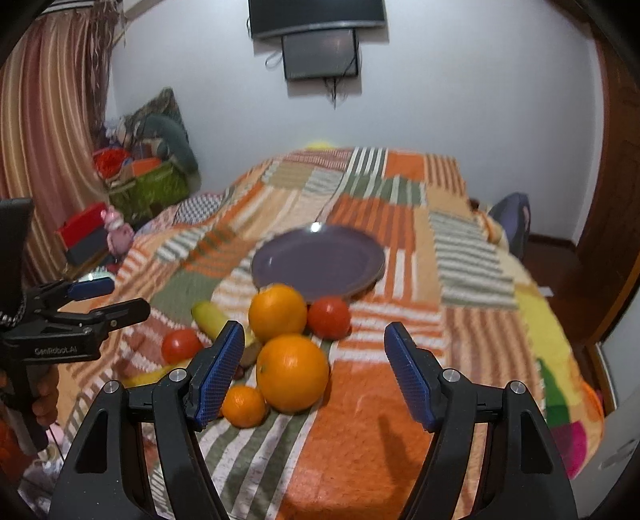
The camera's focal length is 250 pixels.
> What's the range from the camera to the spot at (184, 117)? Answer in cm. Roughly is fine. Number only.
128
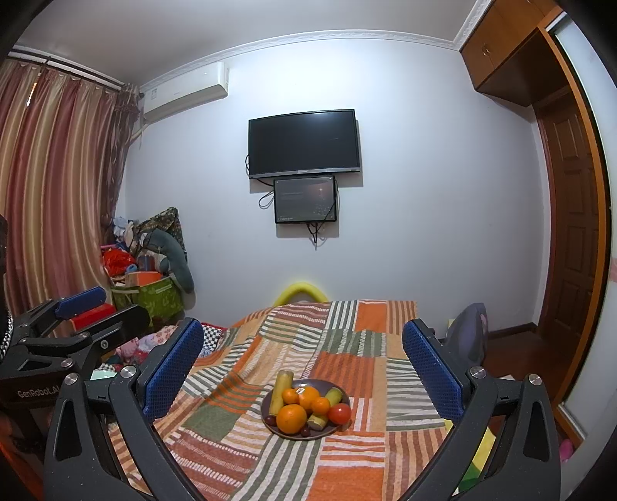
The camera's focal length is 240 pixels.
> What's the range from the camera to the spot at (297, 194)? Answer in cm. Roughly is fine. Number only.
143
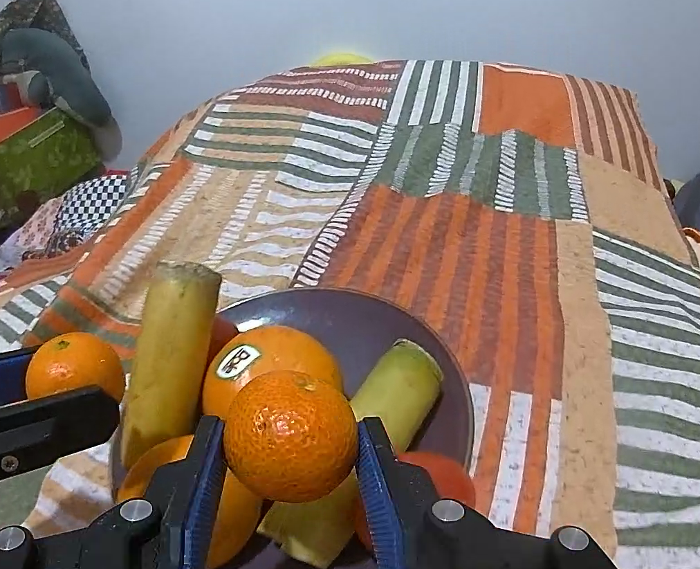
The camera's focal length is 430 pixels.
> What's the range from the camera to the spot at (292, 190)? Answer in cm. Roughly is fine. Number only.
39
